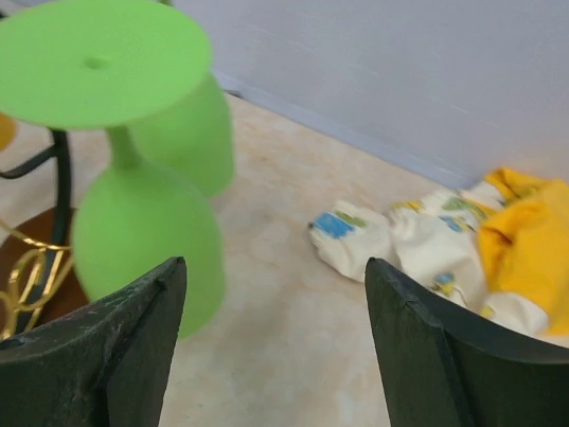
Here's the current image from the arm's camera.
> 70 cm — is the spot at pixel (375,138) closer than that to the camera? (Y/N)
Y.
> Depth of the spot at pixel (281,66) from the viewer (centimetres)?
About 53.9 cm.
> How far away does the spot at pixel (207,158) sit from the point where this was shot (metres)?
About 0.314 m.
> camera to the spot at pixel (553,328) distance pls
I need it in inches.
About 12.8 in.
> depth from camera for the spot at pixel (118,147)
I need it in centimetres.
About 17.7 cm.
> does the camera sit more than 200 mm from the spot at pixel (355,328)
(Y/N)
Y.
